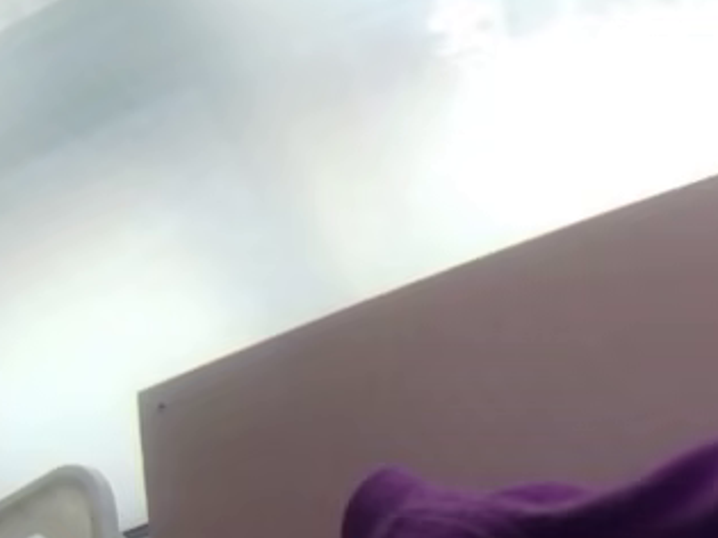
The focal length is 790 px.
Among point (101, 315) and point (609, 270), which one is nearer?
point (609, 270)

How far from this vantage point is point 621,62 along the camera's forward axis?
2.395ft

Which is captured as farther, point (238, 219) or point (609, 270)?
point (238, 219)

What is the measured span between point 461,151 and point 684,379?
34.1 cm

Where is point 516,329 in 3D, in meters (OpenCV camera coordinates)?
(0.122, 0.046, 0.602)

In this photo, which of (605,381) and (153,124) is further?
(153,124)

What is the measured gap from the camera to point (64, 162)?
0.698m

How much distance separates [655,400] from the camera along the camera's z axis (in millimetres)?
524

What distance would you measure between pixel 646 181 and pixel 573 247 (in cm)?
24.7

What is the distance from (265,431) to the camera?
60.8 cm

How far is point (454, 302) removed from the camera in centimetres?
63.9

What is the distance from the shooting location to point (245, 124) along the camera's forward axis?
71.4 cm

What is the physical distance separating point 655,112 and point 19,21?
618 mm

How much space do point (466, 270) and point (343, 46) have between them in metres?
0.226

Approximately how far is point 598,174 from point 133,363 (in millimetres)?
559

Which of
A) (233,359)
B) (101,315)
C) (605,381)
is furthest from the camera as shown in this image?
(101,315)

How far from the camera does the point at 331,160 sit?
2.476 ft

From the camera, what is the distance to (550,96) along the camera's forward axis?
74.8cm

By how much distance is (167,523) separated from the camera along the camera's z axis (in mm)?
578

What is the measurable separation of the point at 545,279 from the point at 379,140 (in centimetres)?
22.3

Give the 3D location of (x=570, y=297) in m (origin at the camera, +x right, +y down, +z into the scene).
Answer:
(0.167, 0.021, 0.608)

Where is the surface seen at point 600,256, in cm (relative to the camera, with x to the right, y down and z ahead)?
(19.8, -1.3, 62.7)

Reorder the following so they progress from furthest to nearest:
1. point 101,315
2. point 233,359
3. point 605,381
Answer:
point 101,315
point 233,359
point 605,381
